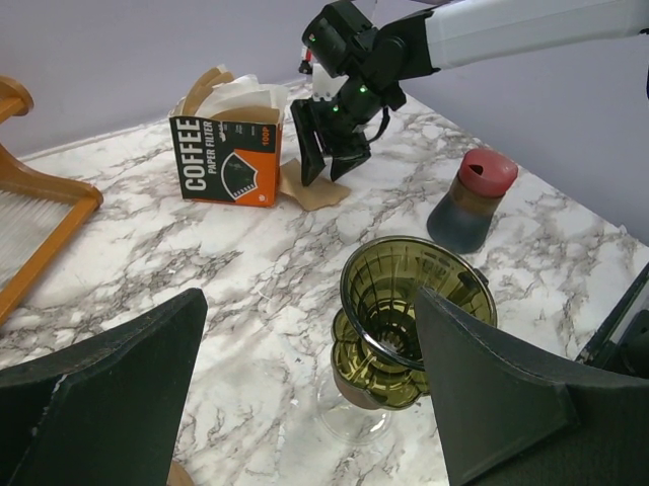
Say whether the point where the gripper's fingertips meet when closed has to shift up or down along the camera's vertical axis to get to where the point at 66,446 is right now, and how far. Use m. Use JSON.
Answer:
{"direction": "down", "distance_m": 0.017}

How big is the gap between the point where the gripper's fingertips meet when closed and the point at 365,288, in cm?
14.8

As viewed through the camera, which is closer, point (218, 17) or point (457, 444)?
point (457, 444)

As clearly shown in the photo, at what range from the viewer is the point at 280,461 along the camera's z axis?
37.4cm

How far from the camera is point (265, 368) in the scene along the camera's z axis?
0.432 metres

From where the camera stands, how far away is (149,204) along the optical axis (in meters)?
0.565

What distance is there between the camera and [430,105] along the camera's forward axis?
2.957 ft

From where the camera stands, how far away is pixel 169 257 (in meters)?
0.509

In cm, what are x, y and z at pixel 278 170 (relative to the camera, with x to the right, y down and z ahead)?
(-7.2, -11.3, 58.1)

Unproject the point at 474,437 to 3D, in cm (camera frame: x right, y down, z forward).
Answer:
(3.4, 4.4, 9.2)

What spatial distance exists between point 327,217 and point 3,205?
1.437 ft

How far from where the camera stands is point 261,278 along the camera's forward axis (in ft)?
1.664

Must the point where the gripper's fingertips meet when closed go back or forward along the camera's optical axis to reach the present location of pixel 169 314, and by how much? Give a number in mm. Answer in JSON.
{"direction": "back", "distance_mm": 32}

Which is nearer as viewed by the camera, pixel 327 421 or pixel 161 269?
pixel 327 421

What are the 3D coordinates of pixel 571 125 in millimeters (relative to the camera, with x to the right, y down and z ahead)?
(435, -220, 702)

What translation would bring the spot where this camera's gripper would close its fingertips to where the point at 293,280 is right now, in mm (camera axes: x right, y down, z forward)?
(-37, 24, 364)

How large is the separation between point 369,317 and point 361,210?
13.14 inches

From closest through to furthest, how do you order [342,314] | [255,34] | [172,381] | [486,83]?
[172,381]
[342,314]
[255,34]
[486,83]

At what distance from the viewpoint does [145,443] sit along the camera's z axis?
0.329 ft

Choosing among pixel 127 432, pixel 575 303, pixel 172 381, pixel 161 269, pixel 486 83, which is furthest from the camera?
pixel 486 83

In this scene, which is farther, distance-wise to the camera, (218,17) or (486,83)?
(486,83)

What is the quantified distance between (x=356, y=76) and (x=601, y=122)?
0.471 m

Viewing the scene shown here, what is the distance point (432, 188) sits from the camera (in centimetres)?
67.9

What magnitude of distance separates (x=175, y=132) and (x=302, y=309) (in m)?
0.274

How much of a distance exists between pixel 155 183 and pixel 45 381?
579mm

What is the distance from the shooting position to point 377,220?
60.8 centimetres

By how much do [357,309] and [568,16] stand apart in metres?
0.299
